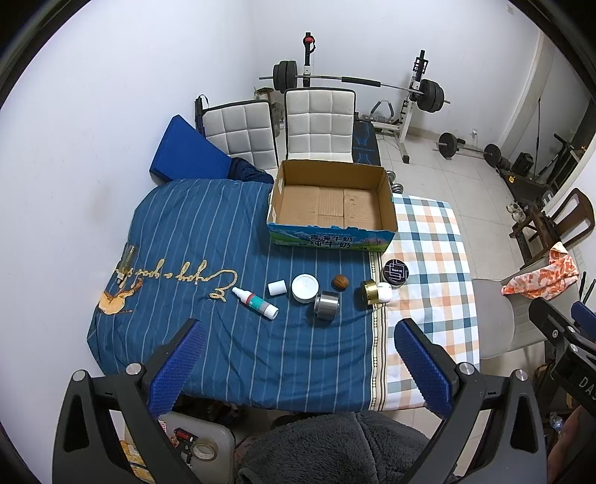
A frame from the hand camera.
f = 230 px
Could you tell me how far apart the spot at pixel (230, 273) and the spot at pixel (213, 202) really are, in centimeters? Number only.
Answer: 27.1
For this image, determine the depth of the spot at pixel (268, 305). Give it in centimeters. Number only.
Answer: 54.7
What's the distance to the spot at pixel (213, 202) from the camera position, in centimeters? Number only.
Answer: 72.3
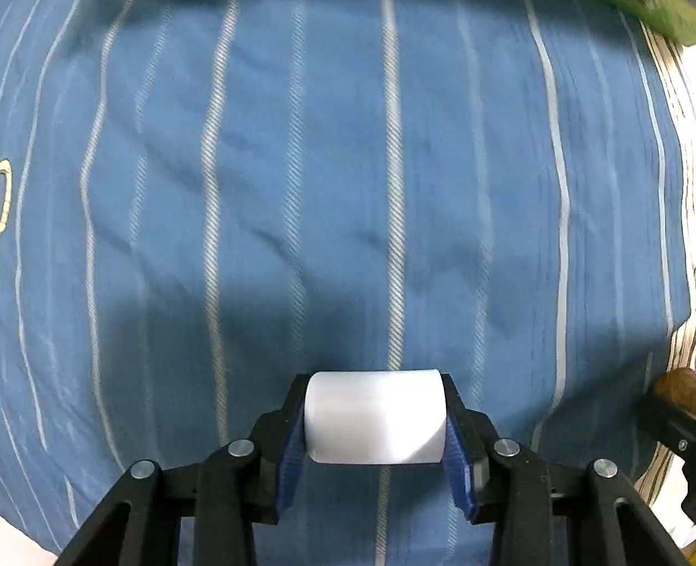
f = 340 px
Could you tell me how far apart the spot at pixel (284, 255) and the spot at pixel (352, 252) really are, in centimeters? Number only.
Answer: 2.3
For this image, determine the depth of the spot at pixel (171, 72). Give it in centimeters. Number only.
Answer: 10.7
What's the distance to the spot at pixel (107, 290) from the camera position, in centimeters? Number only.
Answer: 11.7
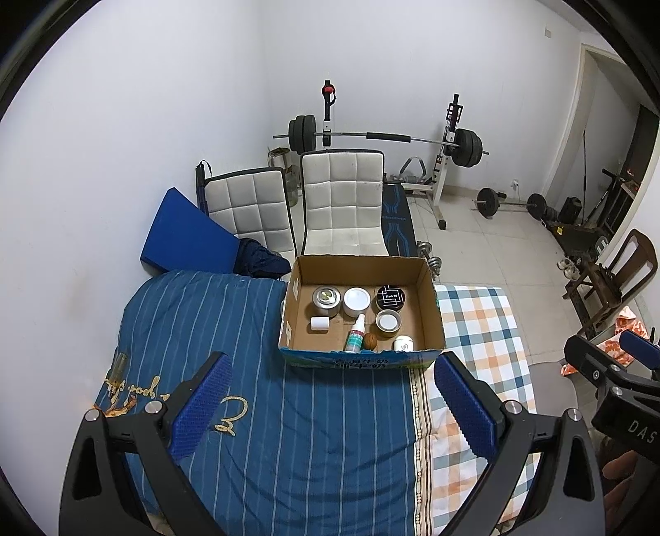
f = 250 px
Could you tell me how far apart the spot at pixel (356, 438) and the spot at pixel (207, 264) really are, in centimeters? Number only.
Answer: 80.0
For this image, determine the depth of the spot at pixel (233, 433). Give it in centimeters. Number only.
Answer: 44.5
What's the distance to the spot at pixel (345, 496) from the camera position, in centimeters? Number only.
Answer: 36.3
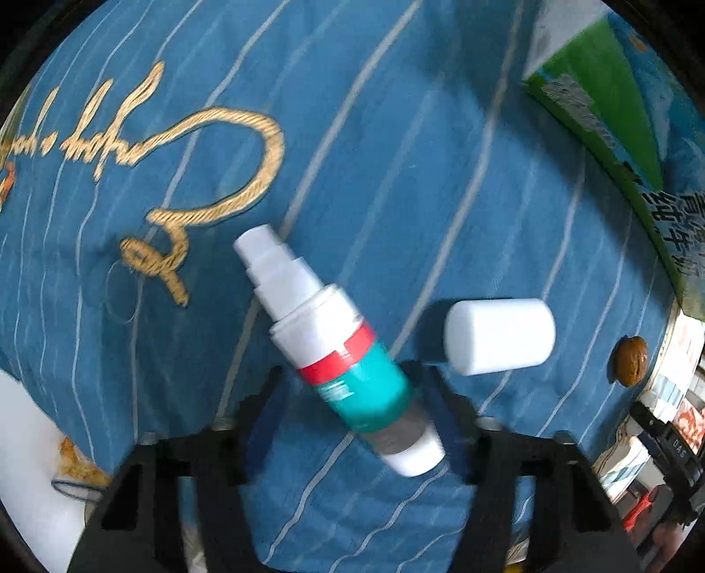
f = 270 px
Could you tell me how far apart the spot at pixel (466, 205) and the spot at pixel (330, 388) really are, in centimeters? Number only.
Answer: 9.8
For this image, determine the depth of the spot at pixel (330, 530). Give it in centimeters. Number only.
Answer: 14.7
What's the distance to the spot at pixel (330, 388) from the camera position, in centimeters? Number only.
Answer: 10.2
